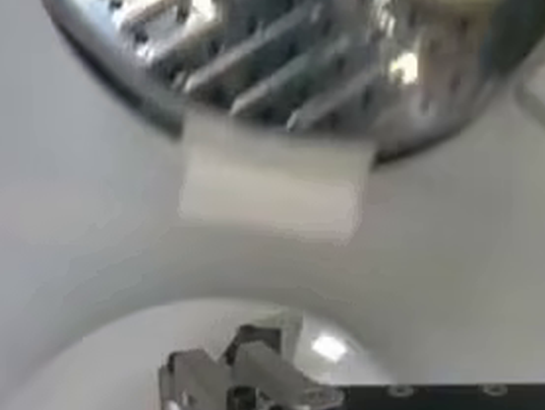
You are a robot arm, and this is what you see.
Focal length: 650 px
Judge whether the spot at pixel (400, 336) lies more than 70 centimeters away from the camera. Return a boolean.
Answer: False
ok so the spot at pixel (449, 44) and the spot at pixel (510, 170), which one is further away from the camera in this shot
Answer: The spot at pixel (510, 170)
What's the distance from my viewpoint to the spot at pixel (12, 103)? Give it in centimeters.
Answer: Approx. 49.9 centimeters
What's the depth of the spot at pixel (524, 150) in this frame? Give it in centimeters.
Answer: Approx. 51.5 centimeters
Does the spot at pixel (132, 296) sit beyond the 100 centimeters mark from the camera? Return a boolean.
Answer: False
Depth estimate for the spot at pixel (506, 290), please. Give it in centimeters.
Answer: Approx. 49.8 centimeters
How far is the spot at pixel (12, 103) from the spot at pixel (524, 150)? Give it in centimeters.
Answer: Approx. 39.1 centimeters
